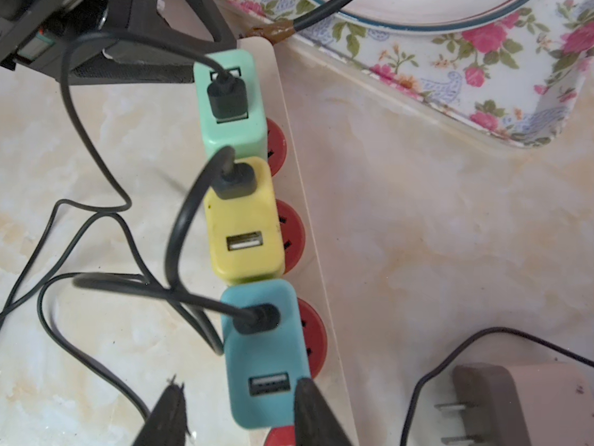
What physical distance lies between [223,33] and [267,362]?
0.16m

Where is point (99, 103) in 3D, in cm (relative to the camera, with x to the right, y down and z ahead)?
(-13.2, -7.4, 21.7)

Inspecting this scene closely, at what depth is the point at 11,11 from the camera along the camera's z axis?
117 millimetres

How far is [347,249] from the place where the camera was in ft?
0.69

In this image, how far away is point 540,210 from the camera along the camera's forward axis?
0.23 metres

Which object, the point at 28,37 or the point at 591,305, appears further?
the point at 591,305

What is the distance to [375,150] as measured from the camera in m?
0.23

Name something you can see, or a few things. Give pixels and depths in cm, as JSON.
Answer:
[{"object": "teal charger", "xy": [260, 352], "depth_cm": 11.5}]

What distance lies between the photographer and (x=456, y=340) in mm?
204

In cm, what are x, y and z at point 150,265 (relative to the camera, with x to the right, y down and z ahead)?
(-8.5, 2.2, 19.6)

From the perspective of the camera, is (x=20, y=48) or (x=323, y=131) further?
(x=323, y=131)

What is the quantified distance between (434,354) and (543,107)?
5.96 inches

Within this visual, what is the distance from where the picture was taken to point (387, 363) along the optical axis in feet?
0.65

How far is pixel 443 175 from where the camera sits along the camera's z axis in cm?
22.7

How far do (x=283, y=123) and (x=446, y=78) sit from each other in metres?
0.12

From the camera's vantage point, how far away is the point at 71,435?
0.564ft

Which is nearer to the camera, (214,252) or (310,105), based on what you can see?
(214,252)

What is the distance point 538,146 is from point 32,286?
291mm
